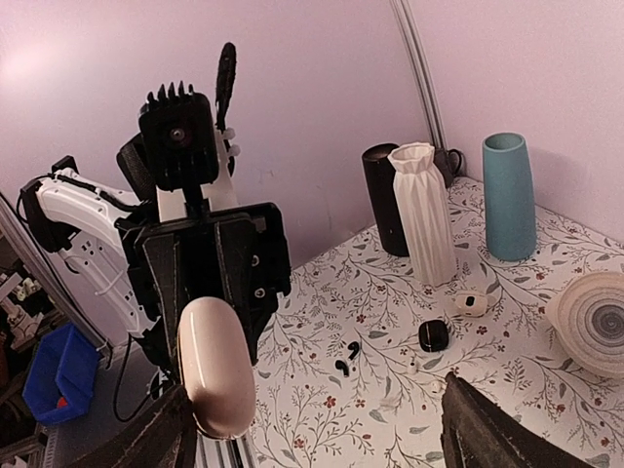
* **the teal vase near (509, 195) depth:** 18 in
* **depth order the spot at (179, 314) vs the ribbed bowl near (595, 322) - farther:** the ribbed bowl near (595, 322)
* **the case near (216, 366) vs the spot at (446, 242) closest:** the case near (216, 366)
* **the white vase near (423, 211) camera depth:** 19 in
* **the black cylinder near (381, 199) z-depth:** 23 in
